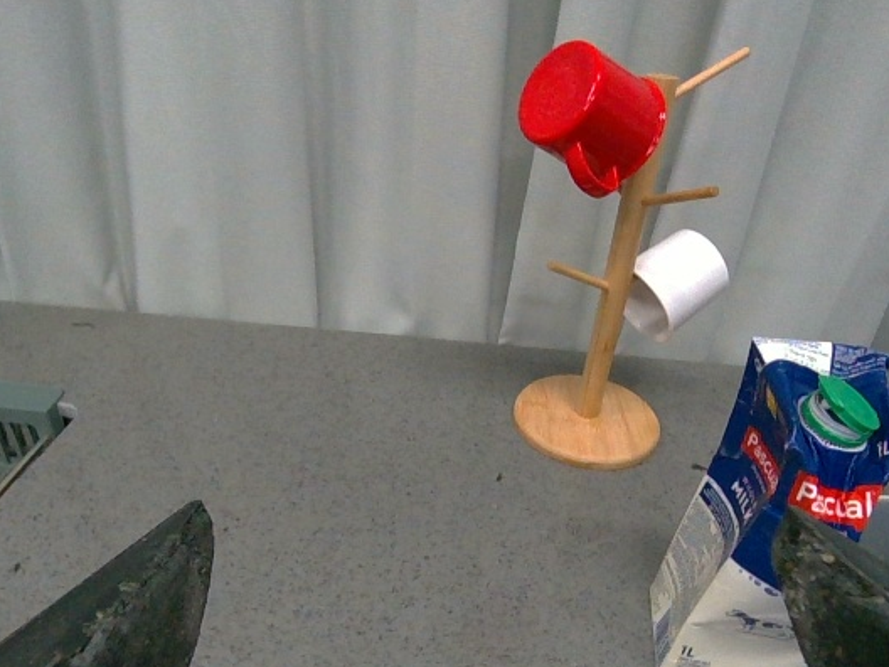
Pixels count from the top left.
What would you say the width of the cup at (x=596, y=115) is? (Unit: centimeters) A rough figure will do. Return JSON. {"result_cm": 9}
